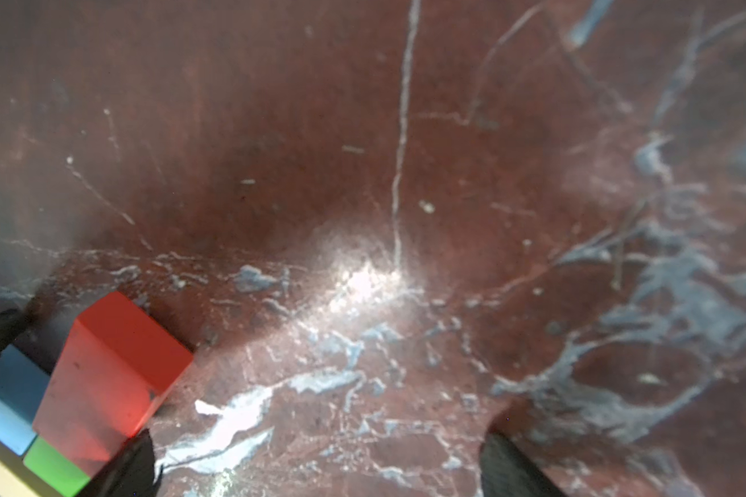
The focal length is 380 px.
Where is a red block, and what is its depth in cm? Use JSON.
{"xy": [121, 364], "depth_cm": 9.9}
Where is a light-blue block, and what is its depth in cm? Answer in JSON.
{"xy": [0, 400], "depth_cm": 12.9}
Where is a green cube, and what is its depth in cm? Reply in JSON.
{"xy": [45, 461], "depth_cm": 14.0}
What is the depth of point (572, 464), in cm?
9.1
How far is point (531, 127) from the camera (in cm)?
6.3
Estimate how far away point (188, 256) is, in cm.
9.7
